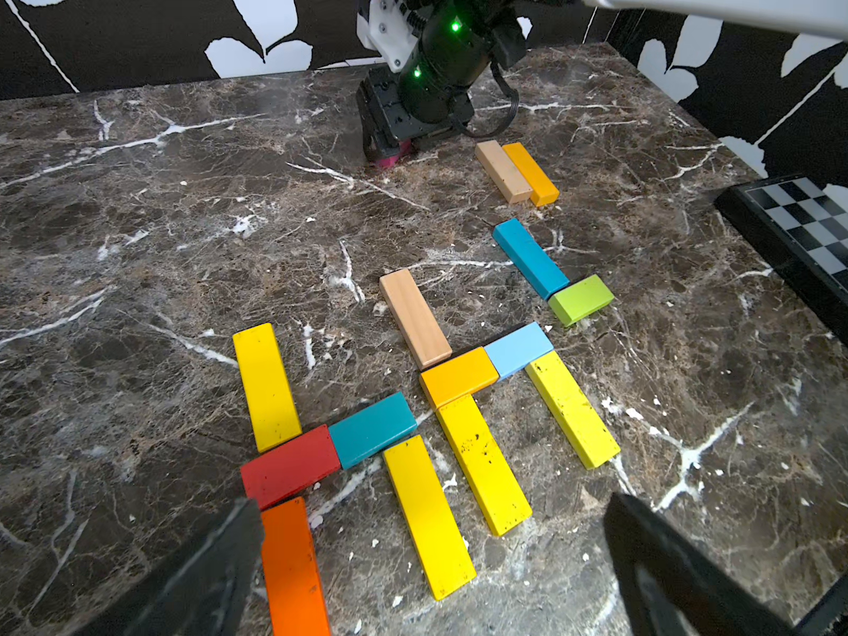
Tell me the end-effector-frame translation to the yellow block seen at (438, 539). Use mm.
Answer:
7 mm right, 144 mm down and 82 mm forward
How much more forward travel do the fingers need to be level with the orange block seen at (290, 555) (mm)?
Answer:
69 mm
The red block seen at (300, 462) sits on which side of the fingers, left or right?
Answer:
Left
